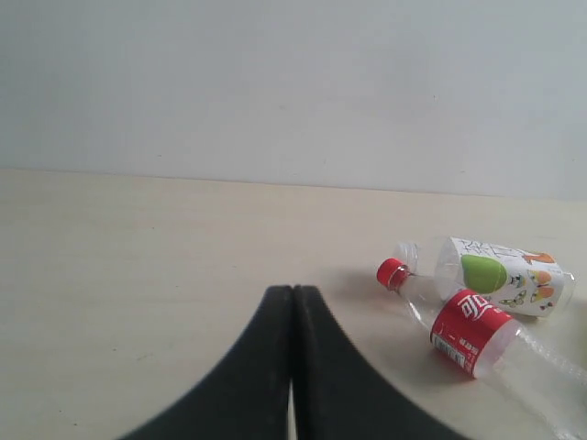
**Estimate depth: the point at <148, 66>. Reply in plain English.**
In this image, the depth of the point at <148, 66> is roughly 59.4 centimeters.

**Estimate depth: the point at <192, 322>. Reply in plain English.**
In this image, the depth of the point at <192, 322> is roughly 40.0 centimeters.

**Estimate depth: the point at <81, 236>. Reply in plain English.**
In this image, the depth of the point at <81, 236> is roughly 50.1 centimeters.

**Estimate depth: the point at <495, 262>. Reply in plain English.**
In this image, the depth of the point at <495, 262> is roughly 43.3 centimeters.

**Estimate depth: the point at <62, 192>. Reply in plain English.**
In this image, the depth of the point at <62, 192> is roughly 58.6 centimeters.

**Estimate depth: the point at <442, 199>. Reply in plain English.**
In this image, the depth of the point at <442, 199> is roughly 75.7 centimeters.

